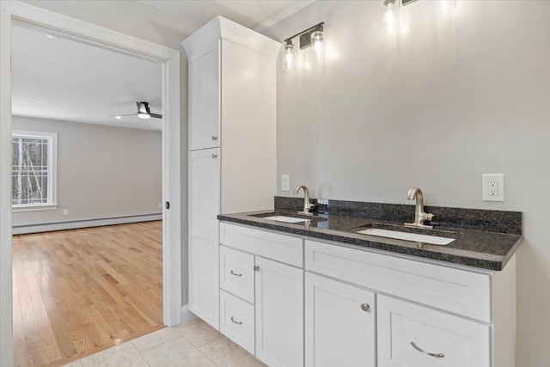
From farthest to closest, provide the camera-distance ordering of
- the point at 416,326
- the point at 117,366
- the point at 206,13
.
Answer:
the point at 206,13 > the point at 117,366 > the point at 416,326

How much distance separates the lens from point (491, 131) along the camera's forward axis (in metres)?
1.31

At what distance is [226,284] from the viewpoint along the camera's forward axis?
1874 millimetres

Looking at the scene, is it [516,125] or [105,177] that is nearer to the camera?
[516,125]

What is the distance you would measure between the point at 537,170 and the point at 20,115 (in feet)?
25.0

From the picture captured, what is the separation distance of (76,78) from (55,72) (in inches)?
9.5

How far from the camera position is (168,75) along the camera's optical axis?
7.25 feet

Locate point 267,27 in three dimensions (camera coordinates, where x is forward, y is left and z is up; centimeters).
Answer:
(232, 6, 125)

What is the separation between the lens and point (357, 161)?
1803 millimetres

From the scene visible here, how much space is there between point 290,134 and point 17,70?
344 cm

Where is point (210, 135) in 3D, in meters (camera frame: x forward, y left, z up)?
(2.03, 0.45, 0.34)

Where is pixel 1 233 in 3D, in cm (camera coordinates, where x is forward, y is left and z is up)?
(156, 147, -27)

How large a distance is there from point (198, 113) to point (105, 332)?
5.74ft

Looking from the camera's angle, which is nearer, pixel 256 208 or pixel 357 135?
pixel 357 135

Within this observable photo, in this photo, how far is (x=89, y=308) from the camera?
254 cm

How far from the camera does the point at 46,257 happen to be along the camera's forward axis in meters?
4.18

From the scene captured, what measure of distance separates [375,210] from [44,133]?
690 centimetres

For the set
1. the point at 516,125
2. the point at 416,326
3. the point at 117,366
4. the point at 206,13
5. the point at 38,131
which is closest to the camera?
the point at 416,326

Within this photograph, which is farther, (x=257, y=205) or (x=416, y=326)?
(x=257, y=205)

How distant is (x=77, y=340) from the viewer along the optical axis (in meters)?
2.02

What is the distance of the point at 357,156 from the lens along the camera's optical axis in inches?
71.1

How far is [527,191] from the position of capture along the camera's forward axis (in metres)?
1.22

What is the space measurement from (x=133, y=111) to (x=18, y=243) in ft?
9.87
